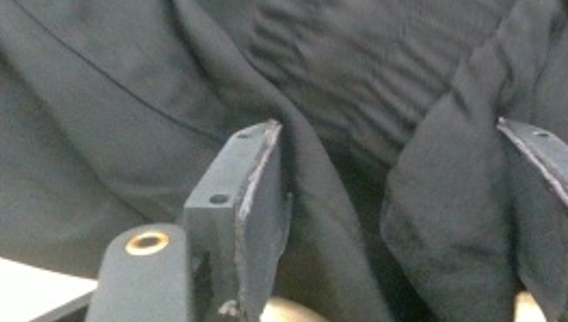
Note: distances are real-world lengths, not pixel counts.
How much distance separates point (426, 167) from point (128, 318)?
83mm

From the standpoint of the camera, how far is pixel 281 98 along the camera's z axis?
0.15 m

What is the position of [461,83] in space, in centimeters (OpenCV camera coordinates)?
(5.1, -2.2, 12.8)

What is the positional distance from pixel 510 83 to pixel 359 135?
0.05 meters

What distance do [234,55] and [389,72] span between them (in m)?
0.05

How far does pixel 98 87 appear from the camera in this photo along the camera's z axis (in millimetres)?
145

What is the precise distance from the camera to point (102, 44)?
153 millimetres

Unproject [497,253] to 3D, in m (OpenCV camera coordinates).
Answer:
(0.049, 0.021, 0.103)

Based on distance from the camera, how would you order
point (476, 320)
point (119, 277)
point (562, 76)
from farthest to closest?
point (562, 76)
point (476, 320)
point (119, 277)

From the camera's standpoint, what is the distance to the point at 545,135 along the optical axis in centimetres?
10.2

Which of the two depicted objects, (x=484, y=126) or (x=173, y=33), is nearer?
(x=484, y=126)

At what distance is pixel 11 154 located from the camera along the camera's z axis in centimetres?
16.1

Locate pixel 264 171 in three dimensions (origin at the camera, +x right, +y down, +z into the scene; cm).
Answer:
(-0.4, 0.2, 9.5)

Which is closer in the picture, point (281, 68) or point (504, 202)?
point (504, 202)

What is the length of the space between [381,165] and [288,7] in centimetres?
6.4

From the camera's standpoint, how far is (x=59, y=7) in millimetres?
167

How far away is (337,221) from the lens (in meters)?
0.13

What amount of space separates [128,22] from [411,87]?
0.318ft

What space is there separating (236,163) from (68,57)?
0.09m

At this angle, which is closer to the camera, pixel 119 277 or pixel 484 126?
pixel 119 277

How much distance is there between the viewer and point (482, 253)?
104mm

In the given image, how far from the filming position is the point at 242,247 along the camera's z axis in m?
0.08

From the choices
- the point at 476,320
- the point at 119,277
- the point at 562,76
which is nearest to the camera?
the point at 119,277
